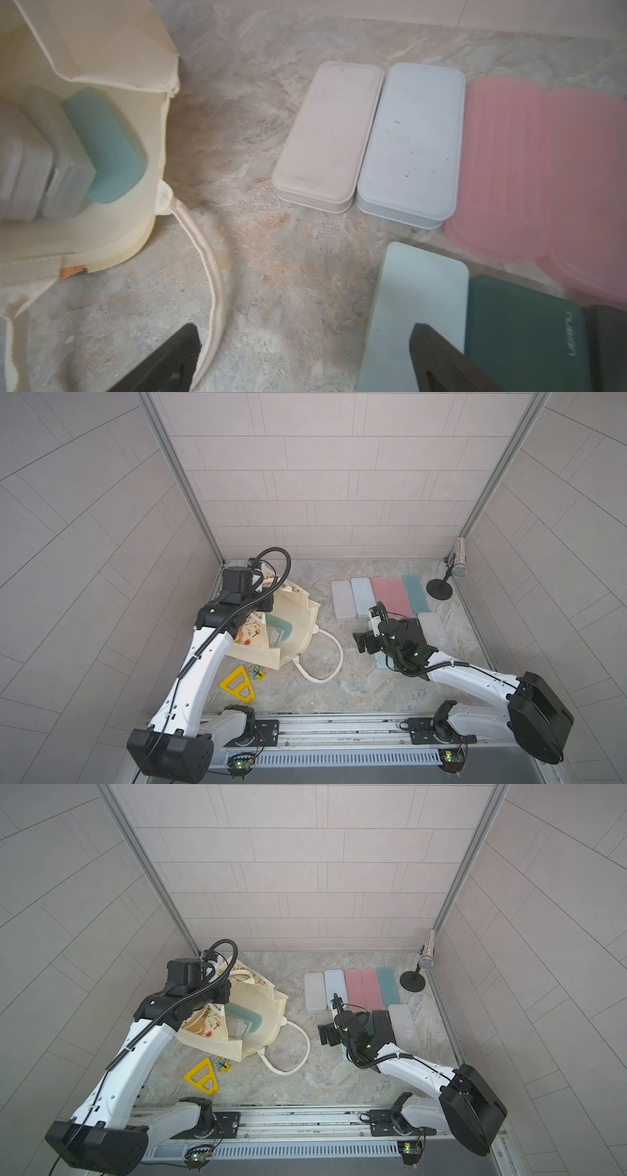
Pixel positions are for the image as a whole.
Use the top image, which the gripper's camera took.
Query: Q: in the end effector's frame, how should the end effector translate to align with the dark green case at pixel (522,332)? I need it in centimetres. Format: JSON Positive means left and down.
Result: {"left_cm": -15.8, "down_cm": 6.1}
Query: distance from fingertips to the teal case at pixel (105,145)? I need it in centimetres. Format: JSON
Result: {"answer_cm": 31.8}
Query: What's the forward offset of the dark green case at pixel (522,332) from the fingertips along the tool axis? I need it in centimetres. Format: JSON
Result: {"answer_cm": 4.4}
